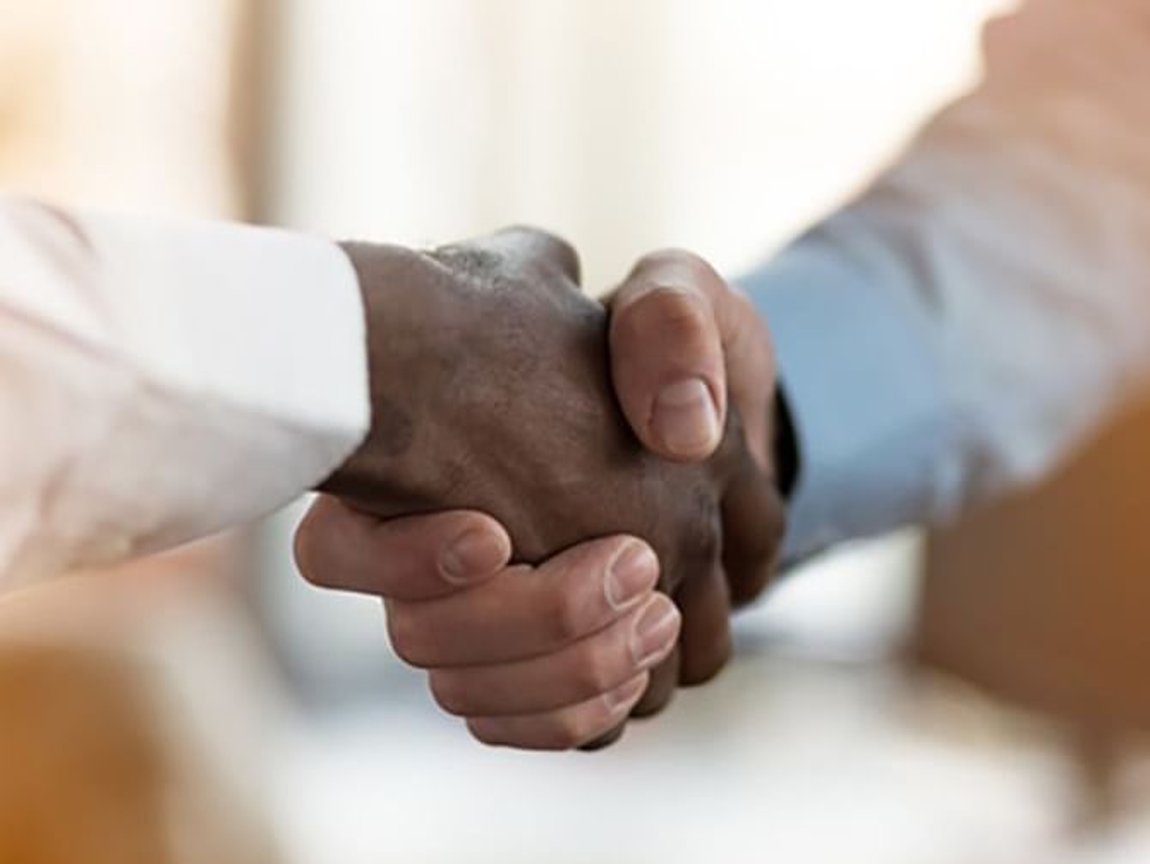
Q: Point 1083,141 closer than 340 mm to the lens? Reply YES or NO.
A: NO
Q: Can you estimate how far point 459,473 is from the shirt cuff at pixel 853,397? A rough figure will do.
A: The vector from the shirt cuff at pixel 853,397 to point 459,473 has a length of 211 mm.
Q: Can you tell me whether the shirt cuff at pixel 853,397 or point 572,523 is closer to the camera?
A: Between the shirt cuff at pixel 853,397 and point 572,523, the one closer to the camera is point 572,523.
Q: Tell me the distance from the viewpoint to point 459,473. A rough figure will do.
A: The z-distance from the camera to point 459,473 is 564 mm.
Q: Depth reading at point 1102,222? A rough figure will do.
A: The distance between the lens and point 1102,222 is 793 mm.
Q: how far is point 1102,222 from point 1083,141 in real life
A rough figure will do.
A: The estimated distance from point 1102,222 to point 1083,141 is 20 mm.
